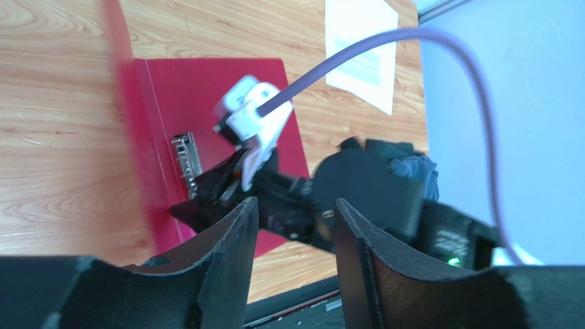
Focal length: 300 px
**By what amount is point (449,106) deeper than point (436,247) in centimetres? Leave out the unit.**
63.1

**What is the depth value of point (283,221) in centimetres? Leave out the unit.**
25.3

**Camera distance of point (24,23) in centimetres? Leave out the unit.**
31.7

**Along the viewing direction, how far away is point (284,131) in centimetres? Leave out the unit.**
53.1

